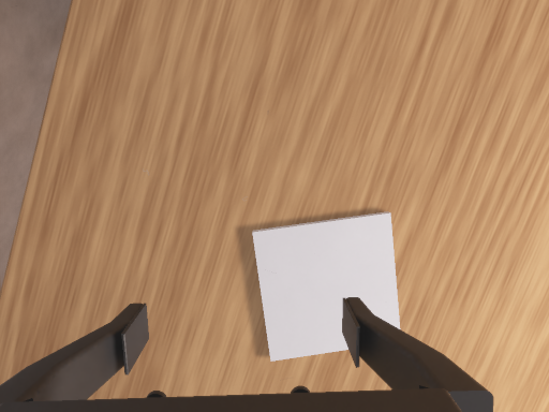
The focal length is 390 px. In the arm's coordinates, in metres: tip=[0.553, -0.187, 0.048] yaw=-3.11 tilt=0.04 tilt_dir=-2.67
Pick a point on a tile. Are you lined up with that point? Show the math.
Tile: pixel (321, 278)
Going straight down, the gripper lands at: (247, 251)
Error right in the picture ≈ 0.049 m
Error up in the picture ≈ -0.020 m
Picture right, in the arm's axes = (cos(yaw), sin(yaw)) = (cos(-3.11), sin(-3.11)) = (-1.000, -0.032)
Picture up, in the arm's axes = (-sin(yaw), cos(yaw)) = (0.032, -1.000)
Move = error right × picture right + error up × picture up = 0.049 × (-1.000, -0.032) + (-0.020) × (0.032, -1.000) = (-0.050, 0.018) m
Goal = tip + move = (0.553, -0.187) + (-0.050, 0.018) = (0.503, -0.169) m
Length of the move = √((-0.050)² + 0.018²) = 0.053 m
Lined up (within 0.02 m)? 0.053 ≥ 0.02, so no
